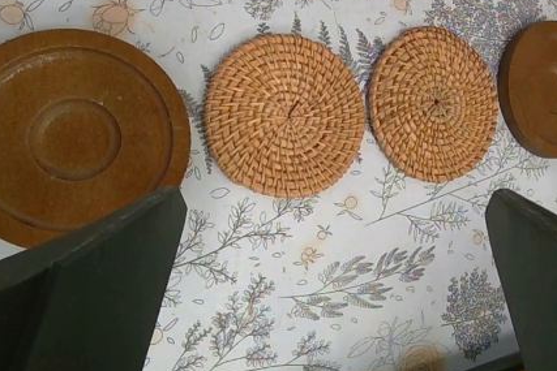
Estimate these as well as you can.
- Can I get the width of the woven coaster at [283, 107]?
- 9.8cm
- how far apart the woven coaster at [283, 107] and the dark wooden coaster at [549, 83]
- 22.2cm
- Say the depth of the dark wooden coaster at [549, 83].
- 39.9cm
